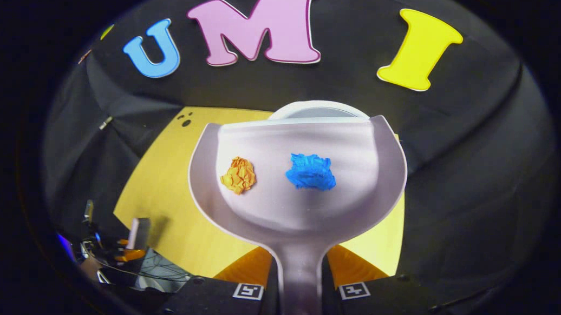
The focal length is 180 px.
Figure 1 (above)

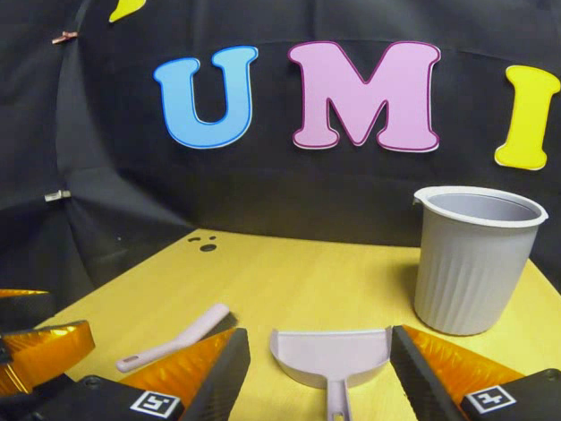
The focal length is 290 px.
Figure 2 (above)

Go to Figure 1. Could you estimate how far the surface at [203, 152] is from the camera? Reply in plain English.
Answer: The depth is 16.2 cm.
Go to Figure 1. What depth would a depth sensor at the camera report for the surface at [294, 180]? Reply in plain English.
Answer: Estimated at 15.5 cm.
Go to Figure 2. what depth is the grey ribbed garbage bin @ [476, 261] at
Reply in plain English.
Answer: The grey ribbed garbage bin @ [476, 261] sits about 30.7 cm away.
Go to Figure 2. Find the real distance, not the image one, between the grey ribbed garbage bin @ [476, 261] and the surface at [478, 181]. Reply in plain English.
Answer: They're about 32.0 cm apart.
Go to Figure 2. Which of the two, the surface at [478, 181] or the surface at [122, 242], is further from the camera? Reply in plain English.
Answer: Probably the surface at [122, 242].
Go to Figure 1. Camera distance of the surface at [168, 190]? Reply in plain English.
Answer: Somewhere near 32.9 cm.
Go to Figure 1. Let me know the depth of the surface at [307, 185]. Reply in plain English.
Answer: The surface at [307, 185] sits about 15.0 cm away.
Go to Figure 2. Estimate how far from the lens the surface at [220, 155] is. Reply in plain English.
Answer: Approximately 71.5 cm.
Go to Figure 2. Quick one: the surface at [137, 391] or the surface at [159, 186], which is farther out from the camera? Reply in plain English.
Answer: Probably the surface at [159, 186].
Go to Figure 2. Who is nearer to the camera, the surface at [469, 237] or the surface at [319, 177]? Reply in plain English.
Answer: I'd say the surface at [469, 237].
